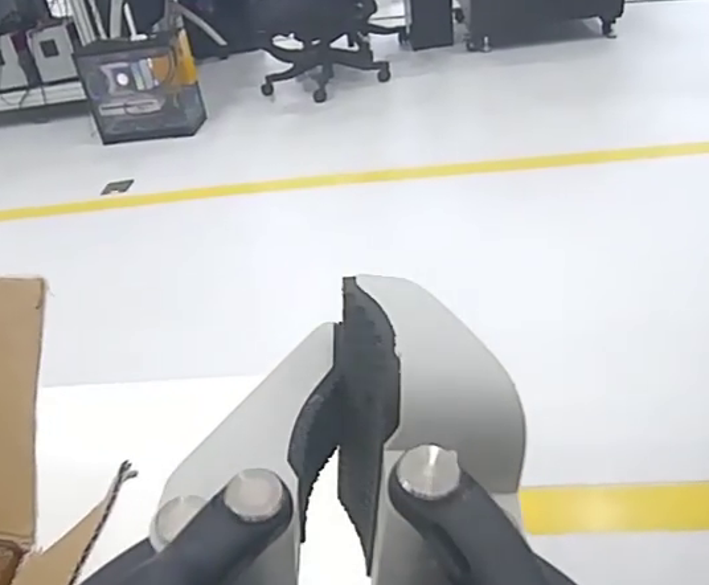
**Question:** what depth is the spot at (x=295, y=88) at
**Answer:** 3.34 metres.

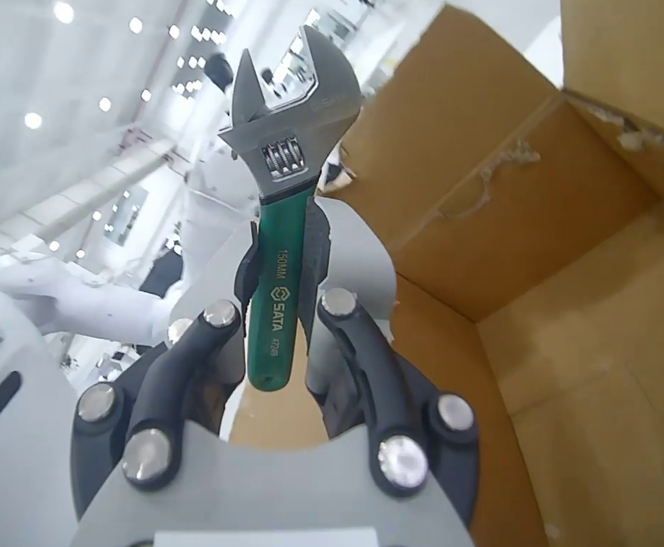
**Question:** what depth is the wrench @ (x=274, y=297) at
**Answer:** 0.13 metres.

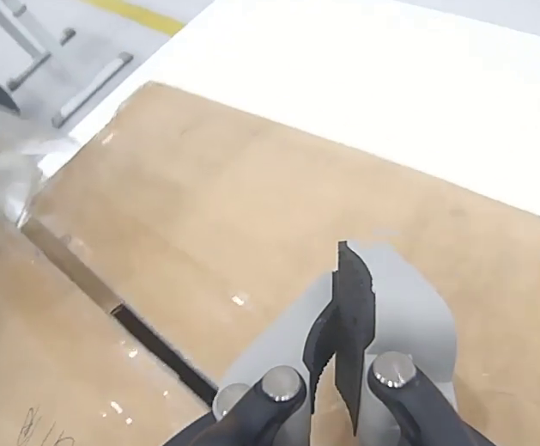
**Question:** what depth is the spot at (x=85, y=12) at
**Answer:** 2.66 metres.

